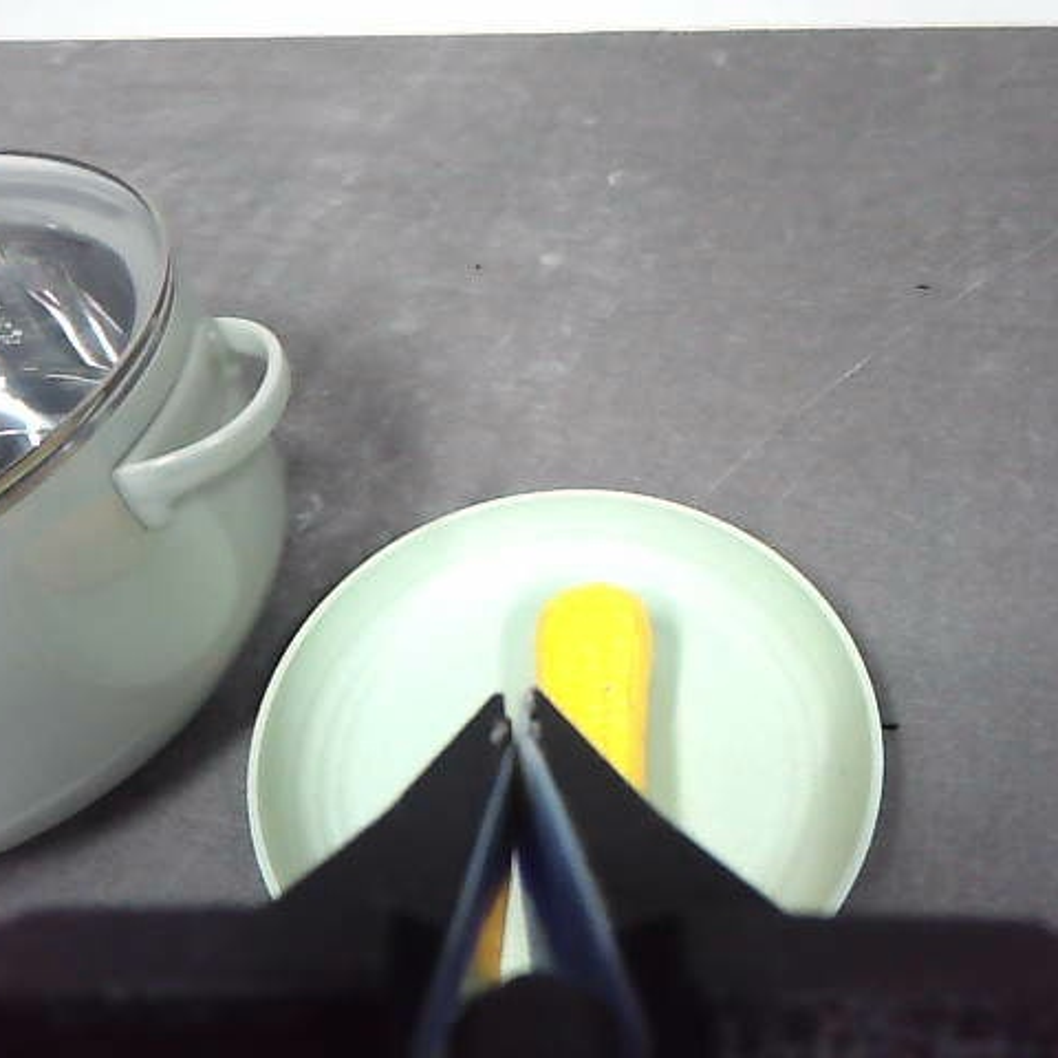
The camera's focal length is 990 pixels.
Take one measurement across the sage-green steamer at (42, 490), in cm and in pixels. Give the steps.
Actual span ≈ 24.8 cm
Opposite edges: (42, 157), (42, 832)
Span in the image = 832 - 157 = 675 px
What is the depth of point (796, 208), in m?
0.544
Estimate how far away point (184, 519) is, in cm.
30.7
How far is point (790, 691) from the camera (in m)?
0.337
